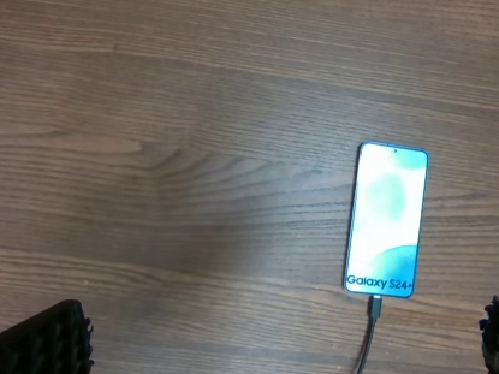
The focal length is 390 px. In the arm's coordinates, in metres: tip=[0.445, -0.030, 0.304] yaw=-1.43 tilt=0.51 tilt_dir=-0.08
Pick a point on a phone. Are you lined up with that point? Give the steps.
Phone: pixel (391, 173)
Spot straight below the gripper: (237, 231)
Gap right in the picture ≈ 0.160 m
Gap up in the picture ≈ 0.062 m
Picture right, in the arm's axes = (cos(yaw), sin(yaw)) = (cos(-1.43), sin(-1.43)) = (0.140, -0.990)
Picture up, in the arm's axes = (-sin(yaw), cos(yaw)) = (0.990, 0.140)
Move = gap right * picture right + gap up * picture up = 0.160 * (0.140, -0.990) + 0.062 * (0.990, 0.140) = (0.084, -0.150) m
Target = tip + move = (0.445, -0.030) + (0.084, -0.150) = (0.529, -0.180) m
Length of the move = sqrt(0.084^2 + (-0.150)^2) = 0.172 m
Lined up (within 0.02 m)? 0.172 >= 0.02, so no
